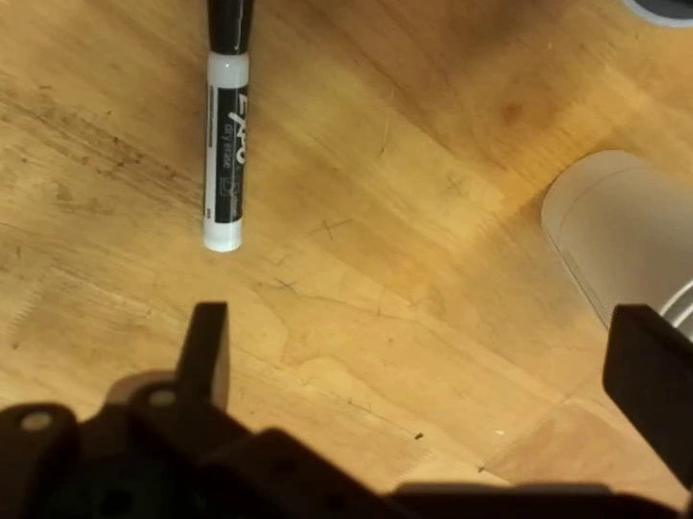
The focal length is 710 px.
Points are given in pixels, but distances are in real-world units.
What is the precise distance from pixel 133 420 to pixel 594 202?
10.86 inches

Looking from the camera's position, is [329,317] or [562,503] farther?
[329,317]

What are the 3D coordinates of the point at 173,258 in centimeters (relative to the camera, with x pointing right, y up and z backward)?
(-8.5, 0.1, -33.9)

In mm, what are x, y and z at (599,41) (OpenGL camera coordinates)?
(114, 99, -329)

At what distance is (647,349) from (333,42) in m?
0.195

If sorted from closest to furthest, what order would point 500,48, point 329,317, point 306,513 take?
point 306,513, point 500,48, point 329,317

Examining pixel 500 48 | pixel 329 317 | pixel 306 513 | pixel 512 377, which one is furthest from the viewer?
pixel 512 377

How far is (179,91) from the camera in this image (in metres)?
0.292

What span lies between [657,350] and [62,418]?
0.112 meters

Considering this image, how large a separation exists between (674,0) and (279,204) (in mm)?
180

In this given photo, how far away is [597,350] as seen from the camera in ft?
1.487

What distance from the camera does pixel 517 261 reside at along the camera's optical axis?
39.4 cm

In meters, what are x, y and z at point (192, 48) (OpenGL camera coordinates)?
(-0.064, 0.087, -0.283)

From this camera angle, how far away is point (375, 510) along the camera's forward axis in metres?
0.084

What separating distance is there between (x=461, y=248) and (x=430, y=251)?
0.055 ft

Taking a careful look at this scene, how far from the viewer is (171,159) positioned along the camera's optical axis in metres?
0.309

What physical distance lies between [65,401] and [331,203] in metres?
0.181

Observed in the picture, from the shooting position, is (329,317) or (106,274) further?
(329,317)

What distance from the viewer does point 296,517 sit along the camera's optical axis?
0.082m

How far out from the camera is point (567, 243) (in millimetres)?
342

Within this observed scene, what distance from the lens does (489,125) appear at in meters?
0.340

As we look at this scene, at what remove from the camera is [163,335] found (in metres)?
0.365

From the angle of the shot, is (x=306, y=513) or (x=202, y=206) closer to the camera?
(x=306, y=513)
